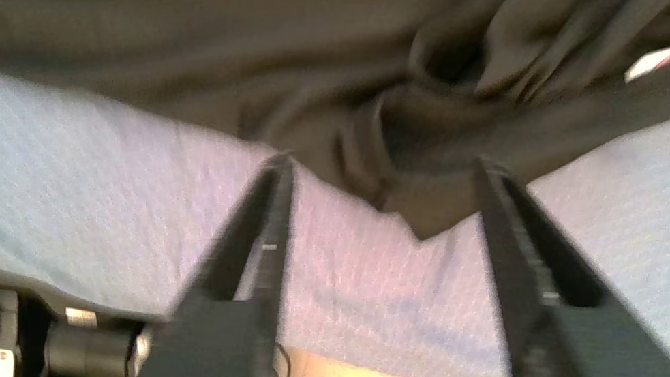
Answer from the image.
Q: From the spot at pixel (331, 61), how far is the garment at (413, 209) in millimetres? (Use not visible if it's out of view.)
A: 86 millimeters
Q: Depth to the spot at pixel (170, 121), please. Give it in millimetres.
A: 241 millimeters
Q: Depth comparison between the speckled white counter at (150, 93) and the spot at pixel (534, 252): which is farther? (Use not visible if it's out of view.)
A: not visible
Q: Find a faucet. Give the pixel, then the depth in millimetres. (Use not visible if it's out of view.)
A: not visible
